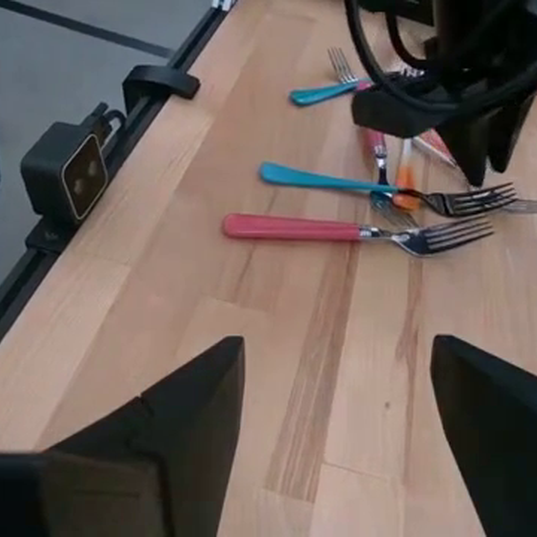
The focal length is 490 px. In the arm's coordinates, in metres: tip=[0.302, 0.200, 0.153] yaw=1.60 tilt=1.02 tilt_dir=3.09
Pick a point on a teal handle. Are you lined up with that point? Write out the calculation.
Teal handle: pixel (282, 176)
Going straight down, the gripper lands at: (270, 506)
Offset right in the image: about 0.002 m
Offset up in the image: about 0.234 m
Image right, in the arm's axes = (cos(yaw), sin(yaw)) = (cos(1.60), sin(1.60)) = (-0.029, 1.000)
Image up, in the arm's axes = (-sin(yaw), cos(yaw)) = (-1.000, -0.029)
Move = offset right * image right + offset up * image up = 0.002 * (-0.029, 1.000) + 0.234 * (-1.000, -0.029) = (-0.234, -0.005) m
New position = tip + move = (0.302, 0.200) + (-0.234, -0.005) = (0.068, 0.195) m
Length of the move = sqrt((-0.234)^2 + (-0.005)^2) = 0.234 m
Lined up (within 0.02 m)? 0.234 >= 0.02, so no
